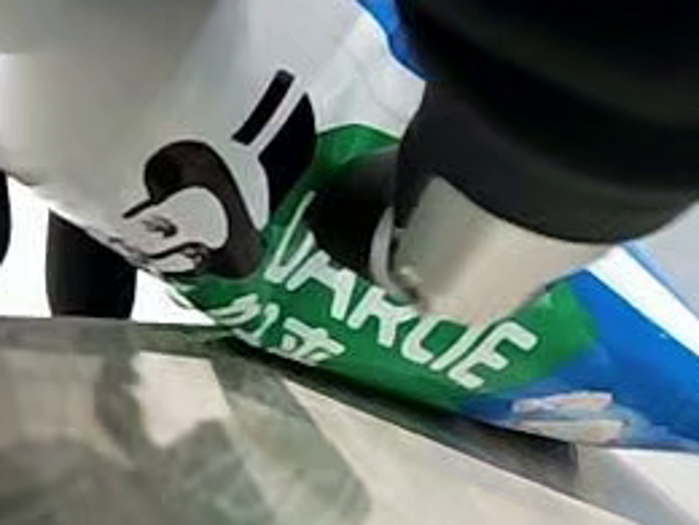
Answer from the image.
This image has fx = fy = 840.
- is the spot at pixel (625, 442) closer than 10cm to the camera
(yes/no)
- No
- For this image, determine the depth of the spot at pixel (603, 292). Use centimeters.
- 16.1cm
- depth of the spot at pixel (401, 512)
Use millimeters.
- 150mm
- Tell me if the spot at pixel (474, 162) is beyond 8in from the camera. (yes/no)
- No
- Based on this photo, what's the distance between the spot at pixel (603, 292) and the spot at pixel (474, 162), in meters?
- 0.071m
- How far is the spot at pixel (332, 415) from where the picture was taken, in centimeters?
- 16.3cm
